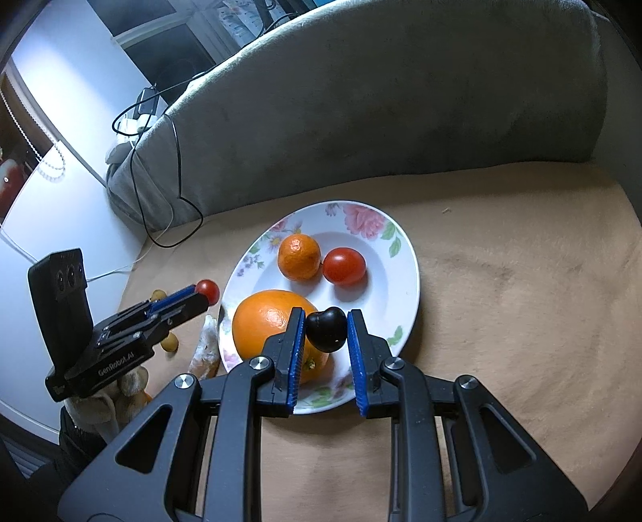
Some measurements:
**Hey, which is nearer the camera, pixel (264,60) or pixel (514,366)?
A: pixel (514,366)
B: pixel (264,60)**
A

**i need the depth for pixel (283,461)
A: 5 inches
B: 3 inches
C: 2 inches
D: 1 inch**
A

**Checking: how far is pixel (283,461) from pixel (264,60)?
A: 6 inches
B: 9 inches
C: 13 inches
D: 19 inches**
C

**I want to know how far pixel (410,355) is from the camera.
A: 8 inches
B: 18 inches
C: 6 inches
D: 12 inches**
C

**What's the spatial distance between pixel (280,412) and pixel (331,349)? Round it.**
2 inches.

